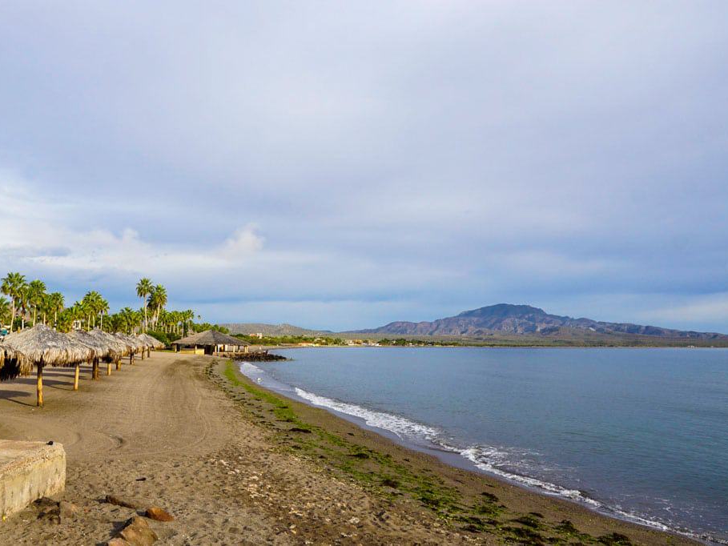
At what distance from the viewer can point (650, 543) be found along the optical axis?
1134 cm

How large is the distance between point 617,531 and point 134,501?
37.1 ft

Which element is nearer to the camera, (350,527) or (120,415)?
(350,527)

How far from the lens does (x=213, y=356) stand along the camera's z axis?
251ft

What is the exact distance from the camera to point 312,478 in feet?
43.1

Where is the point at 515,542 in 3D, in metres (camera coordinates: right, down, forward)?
(3.20, 5.71, 10.19)

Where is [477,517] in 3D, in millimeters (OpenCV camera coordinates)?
(2765, 5958, 11704)

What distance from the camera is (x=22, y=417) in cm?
1725

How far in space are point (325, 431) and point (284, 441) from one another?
3736mm

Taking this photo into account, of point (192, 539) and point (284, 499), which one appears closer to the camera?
point (192, 539)

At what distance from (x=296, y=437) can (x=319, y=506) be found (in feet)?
28.5

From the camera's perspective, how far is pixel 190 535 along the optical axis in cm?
828

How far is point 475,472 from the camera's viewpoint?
16949 millimetres

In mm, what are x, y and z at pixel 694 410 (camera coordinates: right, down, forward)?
(25356, 10552, 36828)

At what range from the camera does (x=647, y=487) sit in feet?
54.3

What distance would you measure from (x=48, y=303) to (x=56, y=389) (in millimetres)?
60709

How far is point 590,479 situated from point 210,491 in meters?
13.5

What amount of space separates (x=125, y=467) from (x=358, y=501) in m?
5.90

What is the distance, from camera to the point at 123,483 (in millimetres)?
10871

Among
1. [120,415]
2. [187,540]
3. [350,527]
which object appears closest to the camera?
[187,540]

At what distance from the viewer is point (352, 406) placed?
111ft

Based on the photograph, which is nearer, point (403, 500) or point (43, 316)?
point (403, 500)

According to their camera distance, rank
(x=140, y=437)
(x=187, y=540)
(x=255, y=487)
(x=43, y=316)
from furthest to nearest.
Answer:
1. (x=43, y=316)
2. (x=140, y=437)
3. (x=255, y=487)
4. (x=187, y=540)
